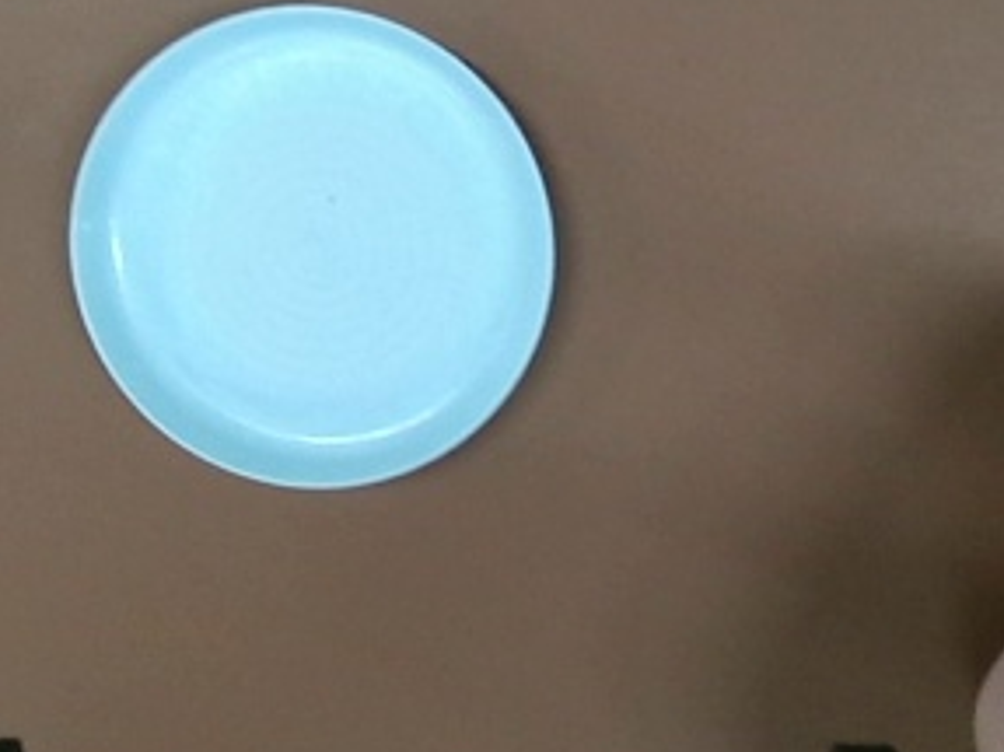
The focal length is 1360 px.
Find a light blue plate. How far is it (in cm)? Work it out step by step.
Pixel: (309, 197)
Opposite edges: (139, 74), (485, 420)
Size in pixels = √((485 − 139)² + (420 − 74)²) = 489 px
Real size ≈ 18.6 cm
Distance from the camera = focal length × real size ÷ size in pixels = 1360 × 18.6 ÷ 489 = 51.7 cm
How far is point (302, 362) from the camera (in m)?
0.540
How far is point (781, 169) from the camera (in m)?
0.523
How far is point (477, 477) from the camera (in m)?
0.550
